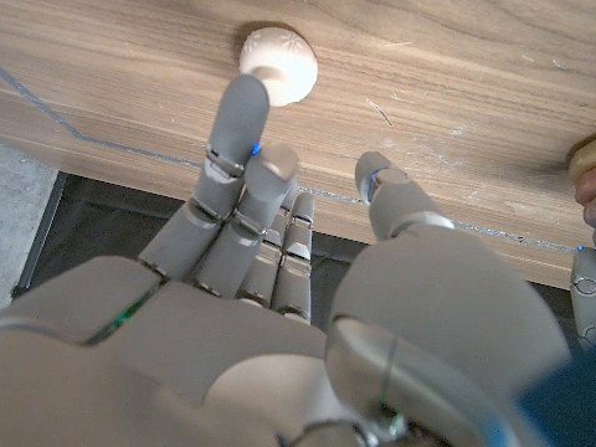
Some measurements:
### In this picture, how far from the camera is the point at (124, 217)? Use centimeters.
60.9 cm

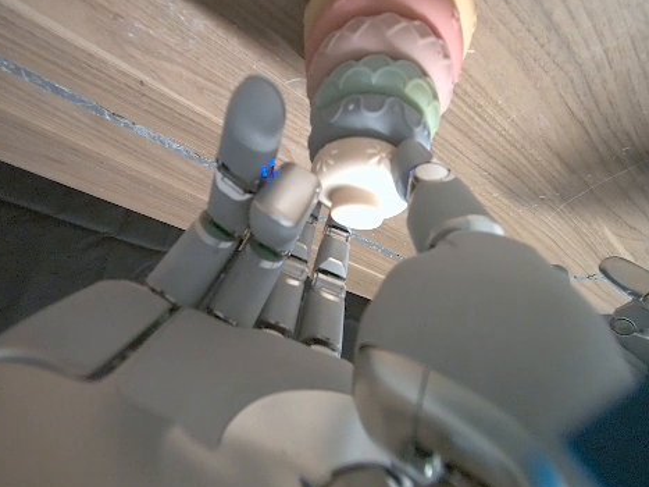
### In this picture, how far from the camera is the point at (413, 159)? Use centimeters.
11.4 cm

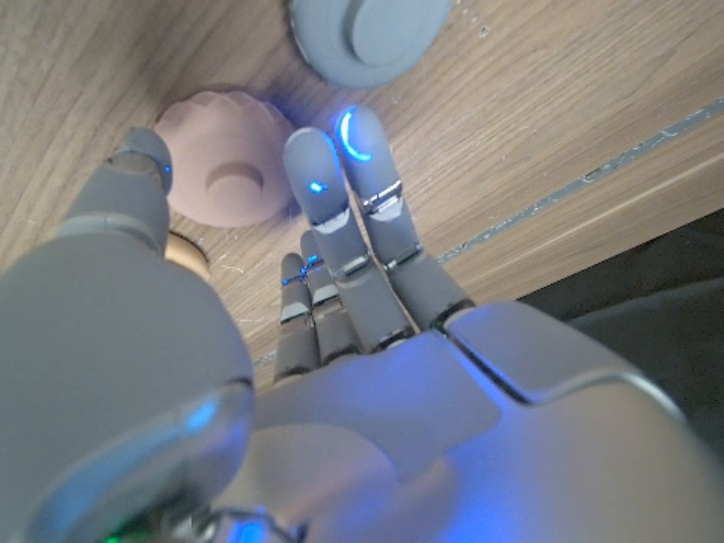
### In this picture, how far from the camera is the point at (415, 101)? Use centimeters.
17.9 cm

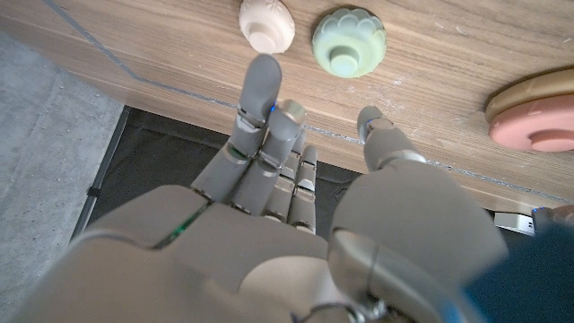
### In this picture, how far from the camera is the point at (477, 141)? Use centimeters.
29.0 cm

